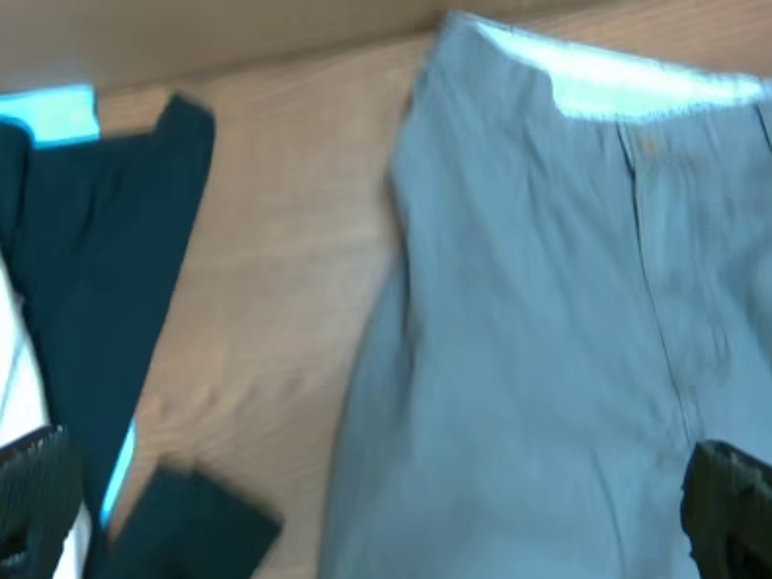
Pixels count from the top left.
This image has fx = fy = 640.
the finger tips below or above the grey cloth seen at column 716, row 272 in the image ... Below.
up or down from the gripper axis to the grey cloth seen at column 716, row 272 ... Down.
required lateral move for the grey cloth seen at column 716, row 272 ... Right.
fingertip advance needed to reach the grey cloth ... 328 mm.
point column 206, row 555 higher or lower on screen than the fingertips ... Lower.
